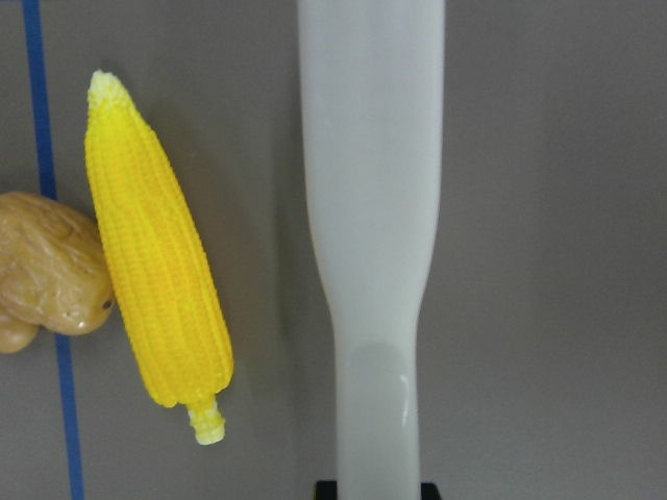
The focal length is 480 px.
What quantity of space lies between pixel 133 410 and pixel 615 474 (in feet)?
0.98

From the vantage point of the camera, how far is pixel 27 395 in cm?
32.0

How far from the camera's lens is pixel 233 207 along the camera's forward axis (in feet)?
0.92

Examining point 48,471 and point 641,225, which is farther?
point 48,471

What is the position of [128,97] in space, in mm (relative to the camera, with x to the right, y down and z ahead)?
(-109, -80, 255)

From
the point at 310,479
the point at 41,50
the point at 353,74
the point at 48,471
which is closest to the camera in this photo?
the point at 353,74

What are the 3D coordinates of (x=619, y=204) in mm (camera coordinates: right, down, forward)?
(150, -23, 254)

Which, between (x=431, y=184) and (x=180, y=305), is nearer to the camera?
(x=431, y=184)

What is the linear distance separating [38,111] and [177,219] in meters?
0.11

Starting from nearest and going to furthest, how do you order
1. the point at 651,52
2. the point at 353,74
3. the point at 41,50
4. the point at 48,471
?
the point at 353,74 → the point at 651,52 → the point at 41,50 → the point at 48,471

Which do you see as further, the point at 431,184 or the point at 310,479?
the point at 310,479

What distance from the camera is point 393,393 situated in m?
0.13

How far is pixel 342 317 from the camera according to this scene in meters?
0.13

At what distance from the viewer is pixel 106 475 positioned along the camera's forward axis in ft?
1.07

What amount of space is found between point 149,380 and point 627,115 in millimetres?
286

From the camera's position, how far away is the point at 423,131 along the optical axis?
12.2 cm

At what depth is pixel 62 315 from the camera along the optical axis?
25.1cm

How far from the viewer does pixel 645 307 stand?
0.864 feet

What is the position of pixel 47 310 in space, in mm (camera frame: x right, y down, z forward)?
(-149, 32, 249)

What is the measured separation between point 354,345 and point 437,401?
0.599 ft

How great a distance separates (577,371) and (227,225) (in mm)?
218

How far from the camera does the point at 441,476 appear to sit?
29.7 cm

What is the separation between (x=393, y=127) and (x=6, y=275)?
225 millimetres
